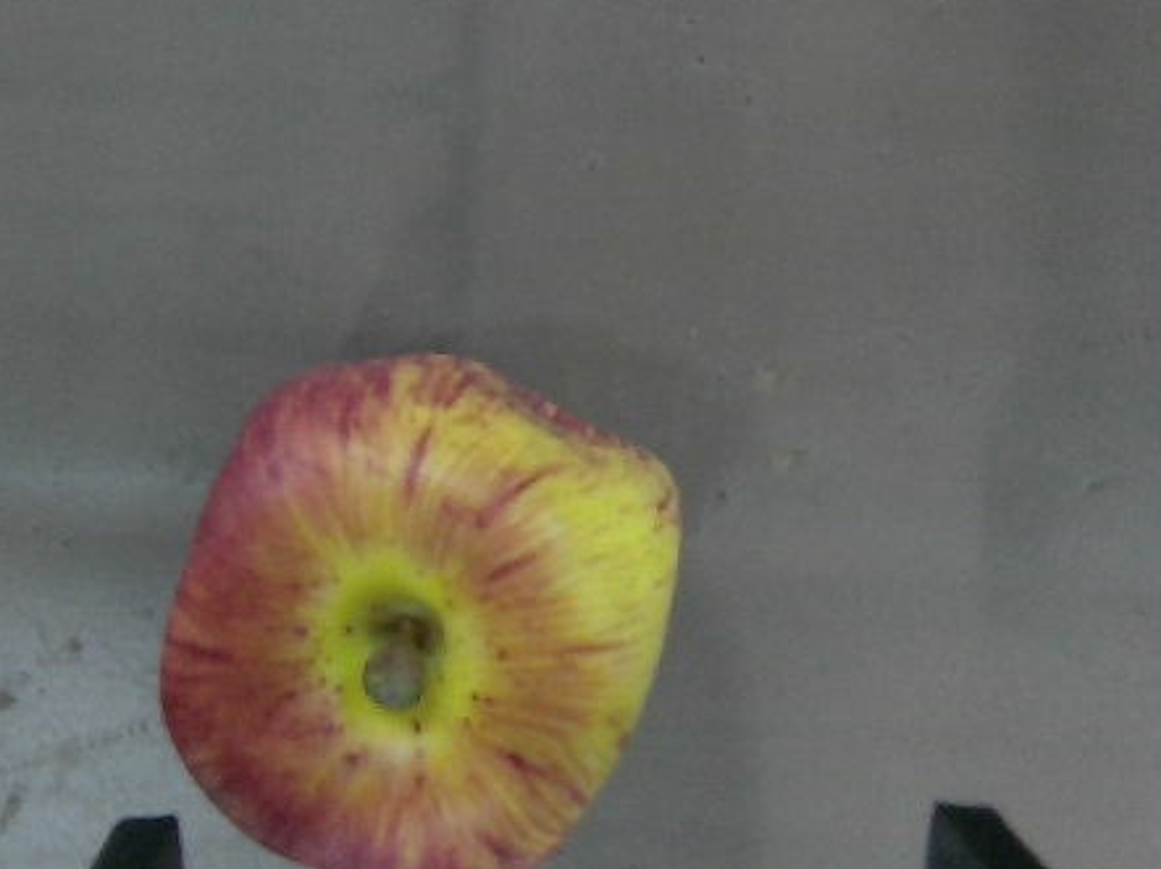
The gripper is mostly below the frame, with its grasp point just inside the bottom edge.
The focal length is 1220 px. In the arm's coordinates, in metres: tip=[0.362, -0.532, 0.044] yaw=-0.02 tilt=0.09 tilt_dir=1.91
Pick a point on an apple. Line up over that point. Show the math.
Apple: pixel (426, 592)
Where the gripper would land: (540, 750)
Offset right in the image ≈ -0.013 m
Offset up in the image ≈ 0.037 m
Image right, in the arm's axes = (cos(yaw), sin(yaw)) = (cos(-0.02), sin(-0.02)) = (1.000, -0.020)
Image up, in the arm's axes = (-sin(yaw), cos(yaw)) = (0.020, 1.000)
Move = offset right × image right + offset up × image up = -0.013 × (1.000, -0.020) + 0.037 × (0.020, 1.000) = (-0.012, 0.037) m
Target = tip + move = (0.362, -0.532) + (-0.012, 0.037) = (0.350, -0.495) m
Distance to move = √((-0.012)² + 0.037²) = 0.039 m
Lined up before the move (within 0.02 m)? 0.039 ≥ 0.02, so no
